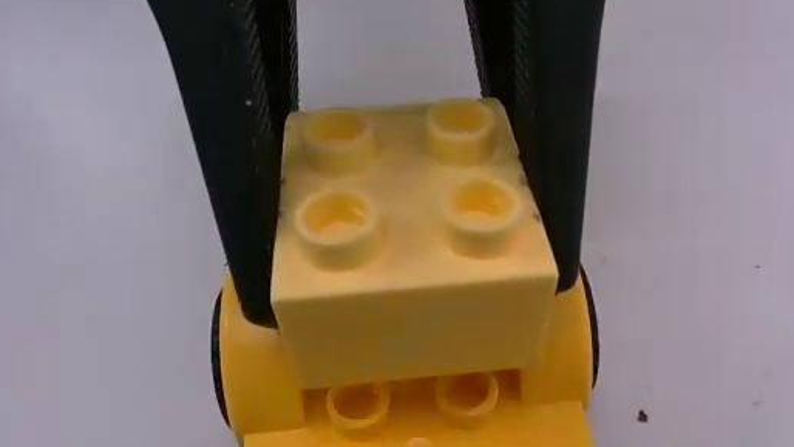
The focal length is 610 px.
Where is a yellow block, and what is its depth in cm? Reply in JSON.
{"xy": [416, 271], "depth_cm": 7.0}
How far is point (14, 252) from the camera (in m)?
0.15
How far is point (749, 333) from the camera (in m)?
0.12
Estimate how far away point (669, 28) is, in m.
0.20
